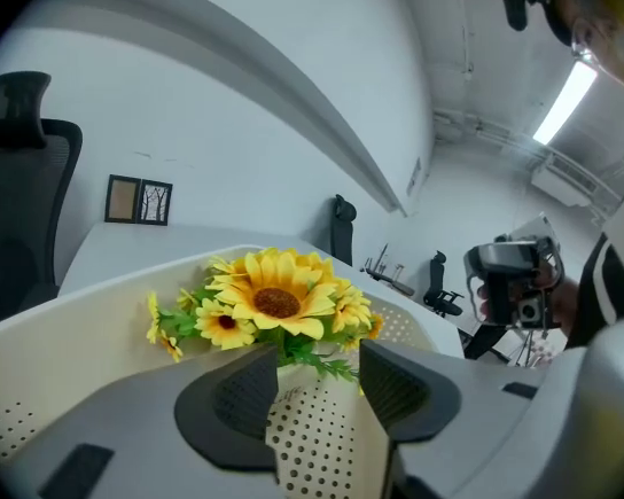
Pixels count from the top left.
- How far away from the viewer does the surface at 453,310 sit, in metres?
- About 1.88 metres.
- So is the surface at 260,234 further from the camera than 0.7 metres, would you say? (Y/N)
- Y
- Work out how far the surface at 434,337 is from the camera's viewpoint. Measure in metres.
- It's 0.44 metres away.
